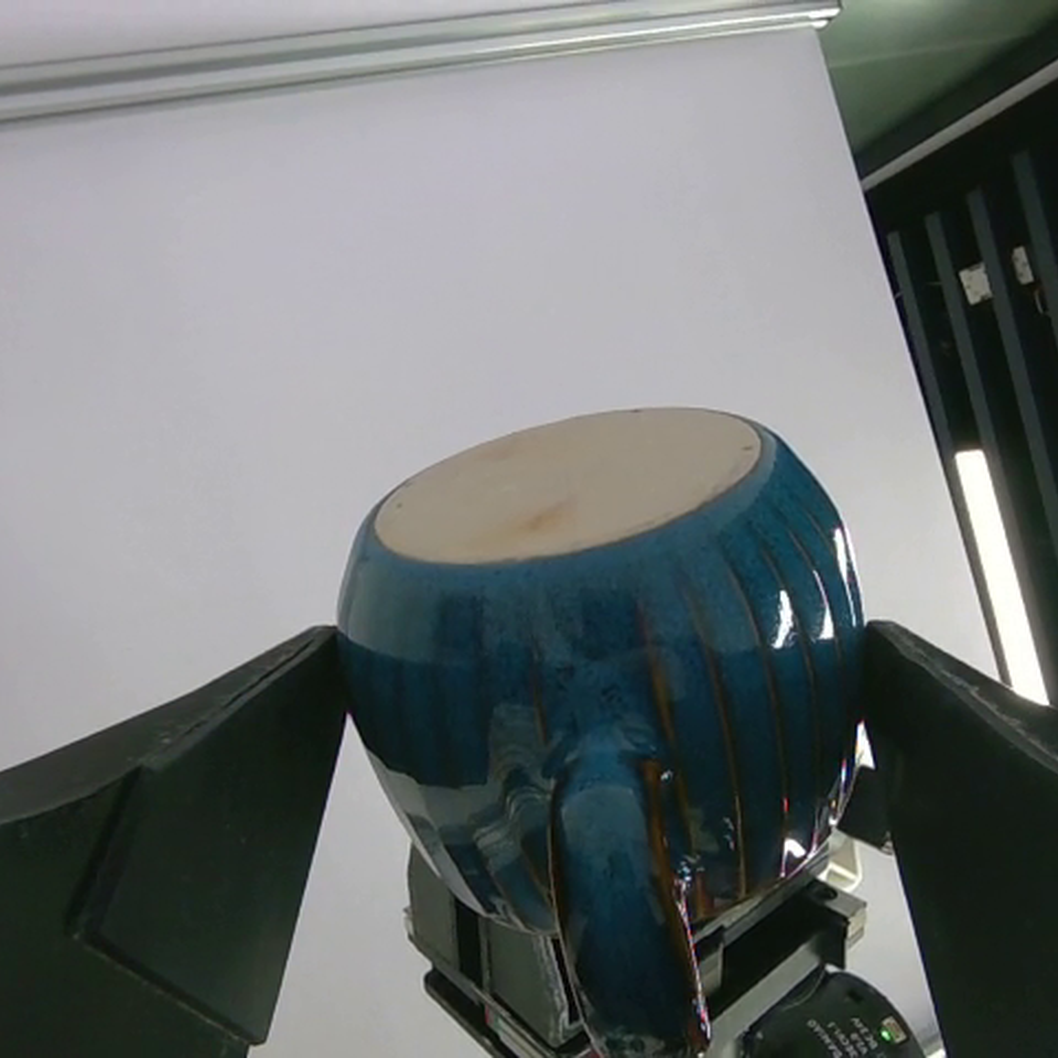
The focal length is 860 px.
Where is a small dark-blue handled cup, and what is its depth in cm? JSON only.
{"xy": [598, 616], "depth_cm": 10.9}
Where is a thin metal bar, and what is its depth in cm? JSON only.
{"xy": [1054, 490], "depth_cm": 217.1}
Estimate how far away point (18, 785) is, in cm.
8.0
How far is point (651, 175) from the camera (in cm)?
78.2
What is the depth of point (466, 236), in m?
0.723
